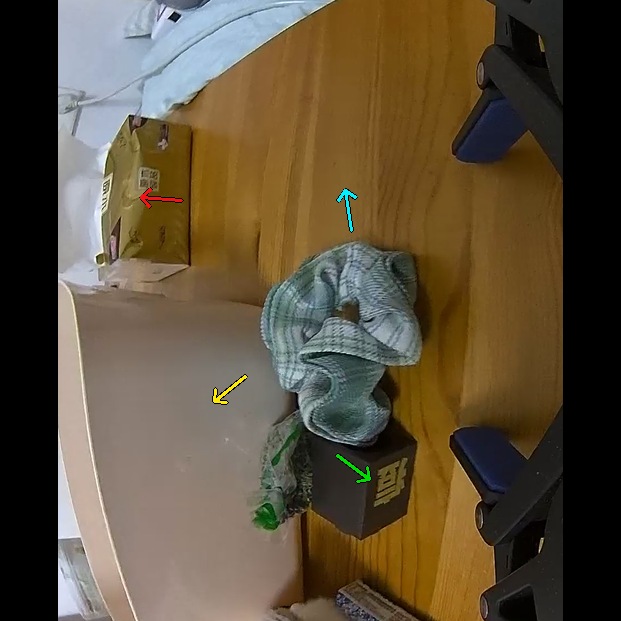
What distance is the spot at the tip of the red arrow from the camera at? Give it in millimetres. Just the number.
315
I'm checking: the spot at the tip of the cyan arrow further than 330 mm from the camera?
No.
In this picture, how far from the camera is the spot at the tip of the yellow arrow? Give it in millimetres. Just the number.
186
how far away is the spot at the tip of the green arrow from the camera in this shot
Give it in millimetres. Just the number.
154
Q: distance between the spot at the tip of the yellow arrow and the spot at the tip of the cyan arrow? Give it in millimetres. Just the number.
121
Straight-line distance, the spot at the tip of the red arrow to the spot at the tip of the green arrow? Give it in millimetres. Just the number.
279
